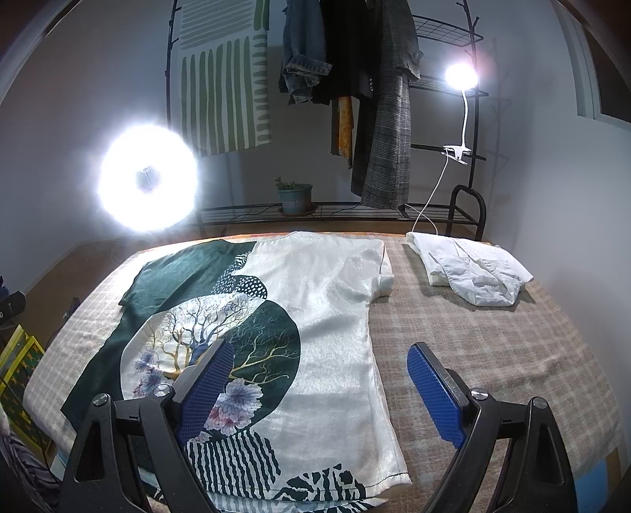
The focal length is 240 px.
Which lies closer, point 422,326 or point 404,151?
point 422,326

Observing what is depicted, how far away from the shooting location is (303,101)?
31.10 inches

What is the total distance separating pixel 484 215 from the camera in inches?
36.22

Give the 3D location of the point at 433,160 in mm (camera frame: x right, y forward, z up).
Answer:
(784, 1389, 754)

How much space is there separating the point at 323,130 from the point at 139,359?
1.467m

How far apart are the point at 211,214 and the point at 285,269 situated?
3.233 feet

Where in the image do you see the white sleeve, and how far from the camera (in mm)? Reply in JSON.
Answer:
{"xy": [385, 272], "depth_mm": 431}

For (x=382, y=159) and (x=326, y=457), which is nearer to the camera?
(x=326, y=457)

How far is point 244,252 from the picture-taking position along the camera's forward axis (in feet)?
1.788

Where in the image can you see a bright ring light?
(148,178)

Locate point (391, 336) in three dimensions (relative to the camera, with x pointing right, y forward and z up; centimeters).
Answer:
(10.1, 31.7, -9.1)

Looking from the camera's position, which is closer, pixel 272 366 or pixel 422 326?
pixel 272 366

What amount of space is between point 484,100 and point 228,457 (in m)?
2.093

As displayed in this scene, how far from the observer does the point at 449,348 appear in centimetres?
28.7

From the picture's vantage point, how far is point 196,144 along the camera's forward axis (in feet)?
2.884

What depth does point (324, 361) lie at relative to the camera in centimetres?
28.7

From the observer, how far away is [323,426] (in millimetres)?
212

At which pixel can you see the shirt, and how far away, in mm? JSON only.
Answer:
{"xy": [327, 316], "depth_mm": 348}

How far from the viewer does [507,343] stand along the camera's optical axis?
0.274 m

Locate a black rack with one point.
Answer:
[472,148]

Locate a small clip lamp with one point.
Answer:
[460, 77]

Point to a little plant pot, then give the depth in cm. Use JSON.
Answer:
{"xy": [295, 197], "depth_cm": 100.0}

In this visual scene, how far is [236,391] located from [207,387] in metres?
0.200
